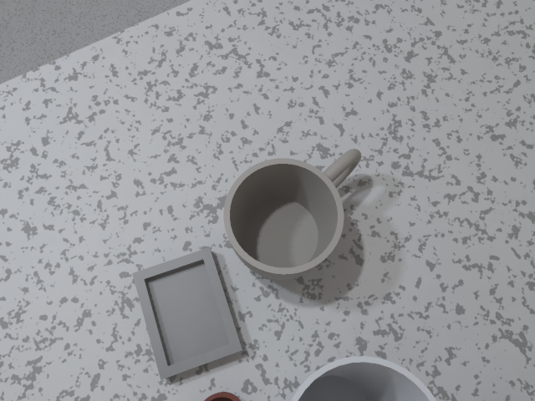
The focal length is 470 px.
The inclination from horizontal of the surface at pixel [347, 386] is 1 deg.
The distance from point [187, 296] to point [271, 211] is 4 in.
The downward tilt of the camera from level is 73 deg.
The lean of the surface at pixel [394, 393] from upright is 7 deg.
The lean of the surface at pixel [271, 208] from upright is 90 deg.
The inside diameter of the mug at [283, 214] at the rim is 3 in.
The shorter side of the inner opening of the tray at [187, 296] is 2 in.
